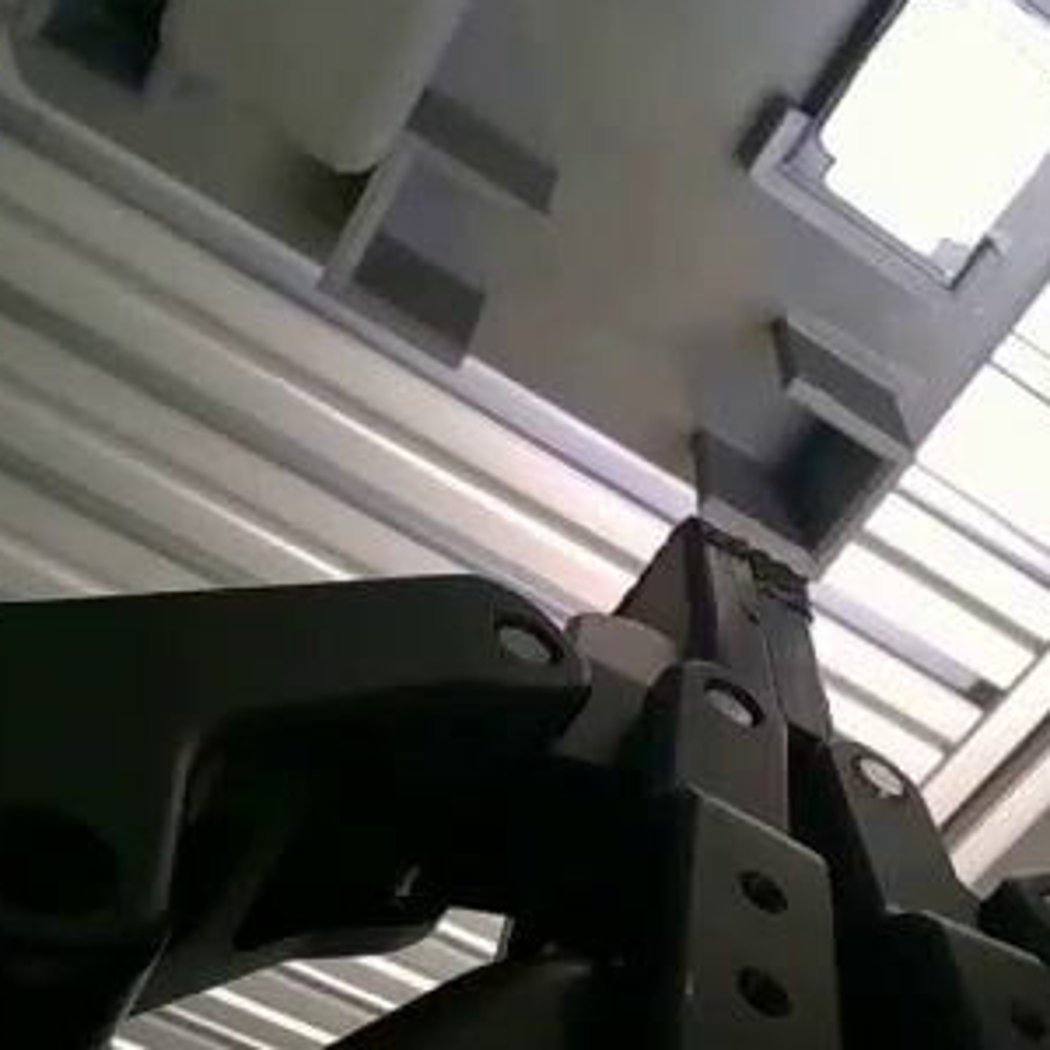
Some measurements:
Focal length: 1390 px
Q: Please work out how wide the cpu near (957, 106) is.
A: 43 millimeters
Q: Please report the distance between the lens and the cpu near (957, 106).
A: 284 millimeters
